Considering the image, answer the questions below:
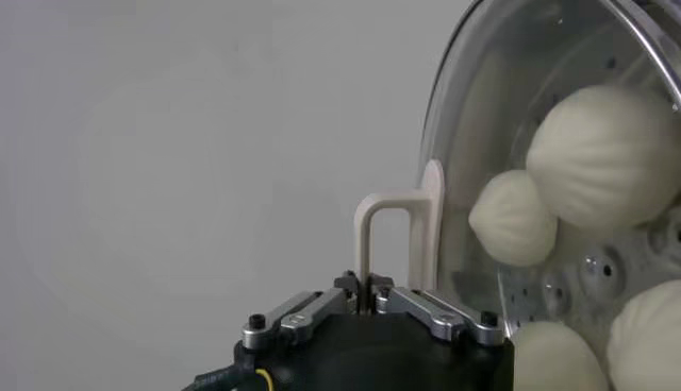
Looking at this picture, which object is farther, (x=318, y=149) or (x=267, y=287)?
(x=267, y=287)

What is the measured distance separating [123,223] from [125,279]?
9.5 cm

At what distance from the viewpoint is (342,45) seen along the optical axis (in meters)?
0.509

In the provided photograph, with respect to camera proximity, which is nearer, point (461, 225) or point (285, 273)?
point (461, 225)

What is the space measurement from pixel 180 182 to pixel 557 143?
50.4 centimetres

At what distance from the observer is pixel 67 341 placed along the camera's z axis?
57.8cm

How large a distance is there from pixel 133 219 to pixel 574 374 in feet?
1.900

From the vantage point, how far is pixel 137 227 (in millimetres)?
545

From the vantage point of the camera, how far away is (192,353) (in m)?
0.593

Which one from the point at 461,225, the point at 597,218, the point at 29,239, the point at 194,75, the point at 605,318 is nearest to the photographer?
the point at 597,218

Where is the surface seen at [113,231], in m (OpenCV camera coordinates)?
(-0.363, 0.051, 0.545)

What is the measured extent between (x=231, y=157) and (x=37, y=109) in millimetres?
286

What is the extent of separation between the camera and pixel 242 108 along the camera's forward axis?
51.8 cm

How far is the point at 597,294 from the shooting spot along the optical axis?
0.216 meters

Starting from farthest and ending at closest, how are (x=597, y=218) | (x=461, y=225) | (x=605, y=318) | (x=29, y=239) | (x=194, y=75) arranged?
(x=29, y=239), (x=194, y=75), (x=461, y=225), (x=605, y=318), (x=597, y=218)

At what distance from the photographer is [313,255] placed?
0.568m

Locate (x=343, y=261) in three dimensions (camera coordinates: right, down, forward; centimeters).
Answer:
(-0.1, 10.3, 57.0)

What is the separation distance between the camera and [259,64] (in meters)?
0.508

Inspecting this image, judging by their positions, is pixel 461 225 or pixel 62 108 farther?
pixel 62 108

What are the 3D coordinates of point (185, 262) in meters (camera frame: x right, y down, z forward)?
(-0.253, 0.103, 0.557)

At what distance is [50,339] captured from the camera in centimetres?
57.6

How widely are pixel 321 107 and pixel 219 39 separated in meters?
0.174

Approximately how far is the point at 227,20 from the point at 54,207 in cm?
39.0
